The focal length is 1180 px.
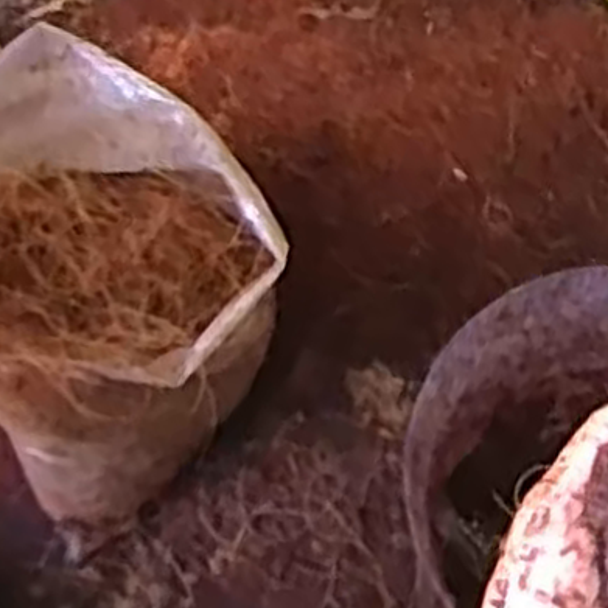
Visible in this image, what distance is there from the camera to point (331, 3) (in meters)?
1.00

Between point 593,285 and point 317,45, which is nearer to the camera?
point 593,285

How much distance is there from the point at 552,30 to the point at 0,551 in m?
0.60

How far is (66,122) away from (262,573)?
33.7 centimetres

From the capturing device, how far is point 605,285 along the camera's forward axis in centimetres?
69.4

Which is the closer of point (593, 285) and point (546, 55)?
point (593, 285)

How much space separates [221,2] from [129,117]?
0.37 metres

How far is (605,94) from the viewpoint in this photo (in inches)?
38.64

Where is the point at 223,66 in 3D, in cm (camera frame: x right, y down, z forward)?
(-6.7, -19.7, 96.7)

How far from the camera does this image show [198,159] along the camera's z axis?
0.68 m

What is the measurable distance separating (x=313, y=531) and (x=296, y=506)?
0.072ft

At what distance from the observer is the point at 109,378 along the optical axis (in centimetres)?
65.0

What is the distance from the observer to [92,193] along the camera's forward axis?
0.74 m

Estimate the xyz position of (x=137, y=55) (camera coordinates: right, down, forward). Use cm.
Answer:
(-14.5, -21.7, 102.3)

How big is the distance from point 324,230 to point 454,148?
0.12 meters

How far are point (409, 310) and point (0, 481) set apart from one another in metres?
0.33

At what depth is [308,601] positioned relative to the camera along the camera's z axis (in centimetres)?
83.8

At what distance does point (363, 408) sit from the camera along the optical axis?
0.90m

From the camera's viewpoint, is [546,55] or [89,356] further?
[546,55]

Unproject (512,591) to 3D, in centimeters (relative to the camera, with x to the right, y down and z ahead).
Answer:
(6.6, 9.0, 37.6)

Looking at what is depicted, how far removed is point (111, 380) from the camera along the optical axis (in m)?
0.65
